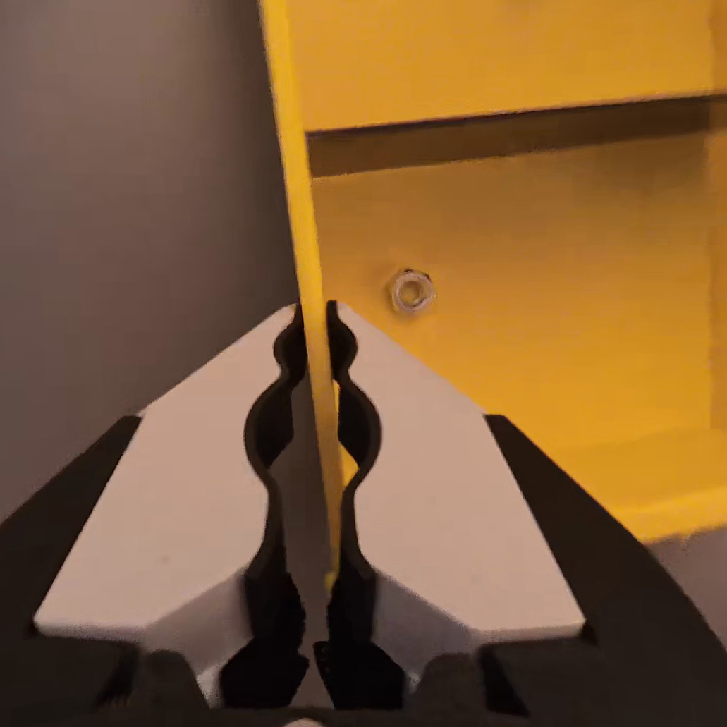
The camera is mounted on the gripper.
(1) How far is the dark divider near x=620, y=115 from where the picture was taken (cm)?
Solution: ~19.9 cm
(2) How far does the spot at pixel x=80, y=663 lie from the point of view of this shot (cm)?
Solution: ~5.9 cm
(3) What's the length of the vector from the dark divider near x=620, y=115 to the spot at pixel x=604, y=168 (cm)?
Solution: ~4.6 cm
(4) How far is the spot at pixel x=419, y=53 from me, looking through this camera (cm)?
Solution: ~21.7 cm
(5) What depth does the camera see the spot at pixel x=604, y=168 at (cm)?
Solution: ~24.2 cm
